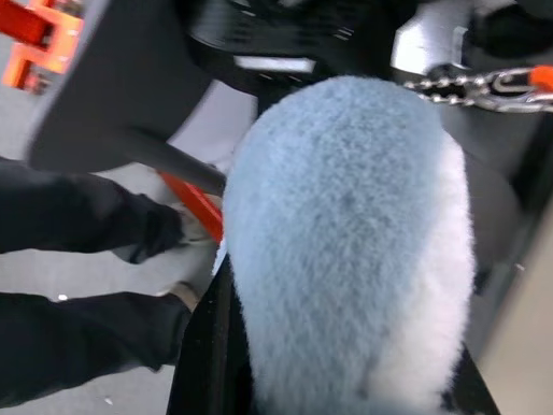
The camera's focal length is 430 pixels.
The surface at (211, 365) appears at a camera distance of 2.4 inches.
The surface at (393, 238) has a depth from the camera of 2.3 inches.
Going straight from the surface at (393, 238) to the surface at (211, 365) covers 1.2 inches.
